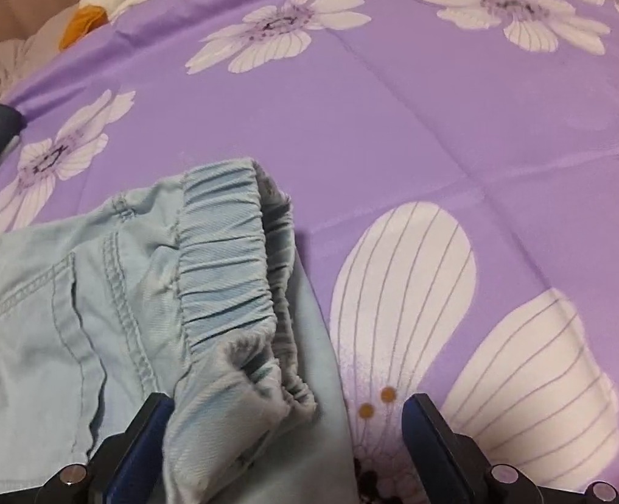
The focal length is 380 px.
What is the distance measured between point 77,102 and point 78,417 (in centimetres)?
52.6

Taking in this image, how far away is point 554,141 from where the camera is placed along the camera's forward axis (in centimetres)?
18.5

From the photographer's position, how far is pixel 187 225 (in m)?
0.13

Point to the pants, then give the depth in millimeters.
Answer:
(63,334), 140 millimeters

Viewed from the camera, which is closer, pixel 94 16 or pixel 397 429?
pixel 397 429

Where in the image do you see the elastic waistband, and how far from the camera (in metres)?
(228,261), 0.122 metres

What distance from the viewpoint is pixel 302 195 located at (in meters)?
0.20

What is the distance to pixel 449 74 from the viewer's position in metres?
0.25

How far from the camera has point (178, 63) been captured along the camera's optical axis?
16.23 inches

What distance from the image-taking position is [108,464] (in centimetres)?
6.6

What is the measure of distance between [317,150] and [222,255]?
0.401ft

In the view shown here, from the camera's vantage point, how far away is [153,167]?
10.39 inches

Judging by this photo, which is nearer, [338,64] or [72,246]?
[72,246]

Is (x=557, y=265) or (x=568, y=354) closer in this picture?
(x=568, y=354)

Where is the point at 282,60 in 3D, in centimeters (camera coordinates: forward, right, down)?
(33.2, -2.4, -18.8)

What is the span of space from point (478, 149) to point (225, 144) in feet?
0.55

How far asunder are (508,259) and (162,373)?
0.15 metres

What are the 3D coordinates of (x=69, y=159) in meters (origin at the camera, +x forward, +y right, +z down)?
(0.335, -0.252, -0.107)

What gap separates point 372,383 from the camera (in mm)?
129
